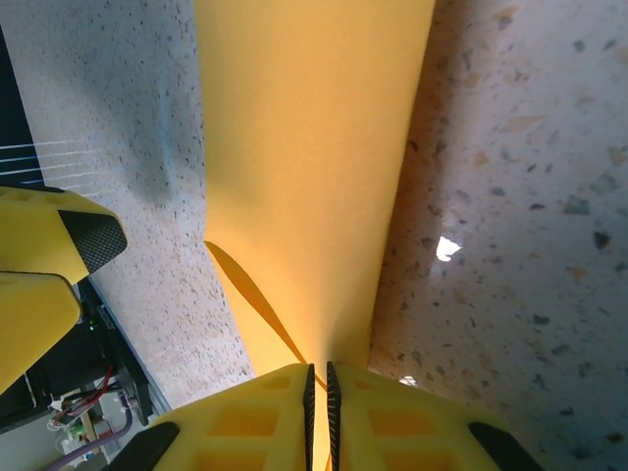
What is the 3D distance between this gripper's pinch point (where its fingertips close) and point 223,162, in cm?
7.0

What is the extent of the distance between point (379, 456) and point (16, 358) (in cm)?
9.5

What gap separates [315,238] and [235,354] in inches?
3.95

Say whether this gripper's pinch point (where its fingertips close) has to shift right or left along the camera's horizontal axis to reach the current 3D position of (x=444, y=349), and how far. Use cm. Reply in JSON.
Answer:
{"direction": "right", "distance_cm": 2.6}

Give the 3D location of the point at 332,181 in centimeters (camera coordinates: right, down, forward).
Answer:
(0.3, -1.2, 7.9)

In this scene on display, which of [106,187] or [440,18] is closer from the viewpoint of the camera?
[440,18]

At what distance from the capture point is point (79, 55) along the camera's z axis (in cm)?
22.8

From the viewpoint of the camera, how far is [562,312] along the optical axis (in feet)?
0.197

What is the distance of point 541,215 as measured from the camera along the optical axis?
0.059 m

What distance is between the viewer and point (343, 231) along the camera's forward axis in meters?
0.080

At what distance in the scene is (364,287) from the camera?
3.24 inches

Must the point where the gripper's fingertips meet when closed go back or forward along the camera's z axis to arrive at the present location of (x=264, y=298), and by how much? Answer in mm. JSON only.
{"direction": "forward", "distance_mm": 25}

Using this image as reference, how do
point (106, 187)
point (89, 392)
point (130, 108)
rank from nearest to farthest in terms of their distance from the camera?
point (130, 108), point (106, 187), point (89, 392)

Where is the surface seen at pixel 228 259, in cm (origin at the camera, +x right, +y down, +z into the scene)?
(-3.0, 0.7, 13.1)

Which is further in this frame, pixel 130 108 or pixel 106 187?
pixel 106 187

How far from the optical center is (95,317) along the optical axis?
41.3cm

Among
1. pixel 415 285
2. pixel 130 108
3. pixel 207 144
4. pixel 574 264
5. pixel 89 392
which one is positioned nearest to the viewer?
pixel 574 264

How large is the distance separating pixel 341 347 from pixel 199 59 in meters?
0.098

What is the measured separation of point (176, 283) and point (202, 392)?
0.069 meters

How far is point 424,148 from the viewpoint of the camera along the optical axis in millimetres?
71

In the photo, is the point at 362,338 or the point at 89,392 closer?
the point at 362,338

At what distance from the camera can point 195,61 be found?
12.5 centimetres

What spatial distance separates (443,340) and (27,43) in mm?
440

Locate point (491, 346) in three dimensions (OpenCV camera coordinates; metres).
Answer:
(0.033, 0.020, 0.072)

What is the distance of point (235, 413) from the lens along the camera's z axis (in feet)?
0.227

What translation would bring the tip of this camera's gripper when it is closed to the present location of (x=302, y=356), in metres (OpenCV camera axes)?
(-0.005, -0.002, 0.015)

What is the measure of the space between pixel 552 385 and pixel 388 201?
1.68 inches
